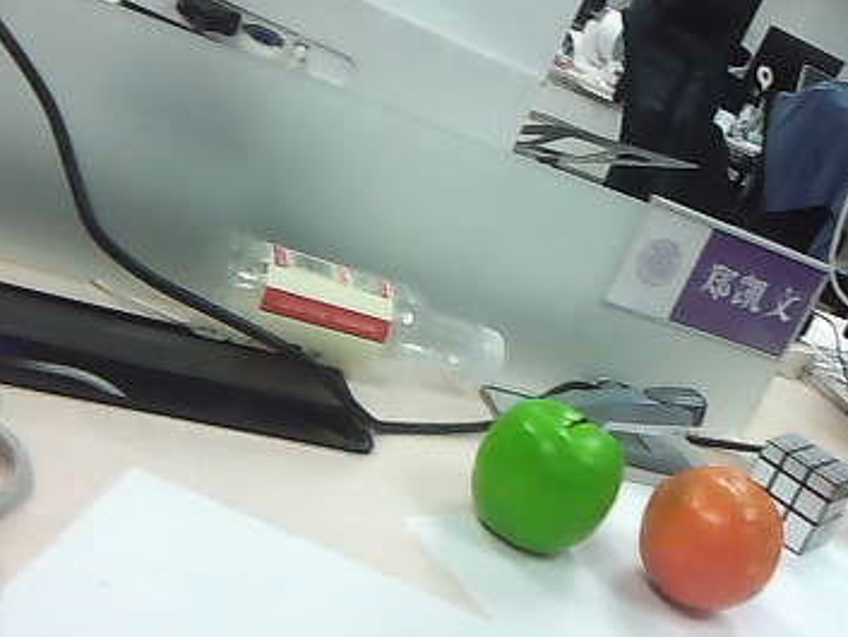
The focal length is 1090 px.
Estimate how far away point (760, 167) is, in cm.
360.3
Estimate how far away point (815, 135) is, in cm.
353.5
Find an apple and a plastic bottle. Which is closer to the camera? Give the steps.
Apple: at (548, 467), depth ~ 56.1 cm
Plastic bottle: at (361, 323), depth ~ 66.9 cm
Compare the depths: 56.1 < 66.9
Closer: apple
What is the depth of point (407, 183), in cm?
72.7
